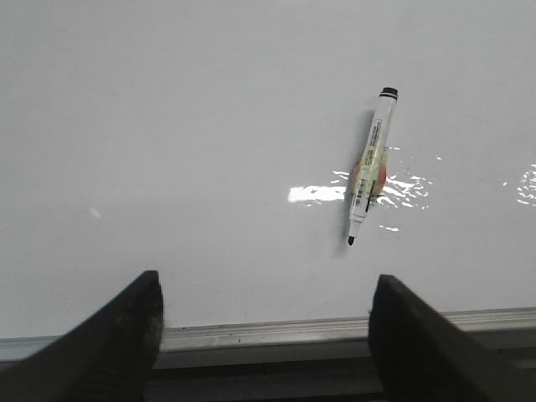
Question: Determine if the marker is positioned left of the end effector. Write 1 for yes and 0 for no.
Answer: 0

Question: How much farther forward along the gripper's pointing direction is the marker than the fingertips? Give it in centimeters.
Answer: 23

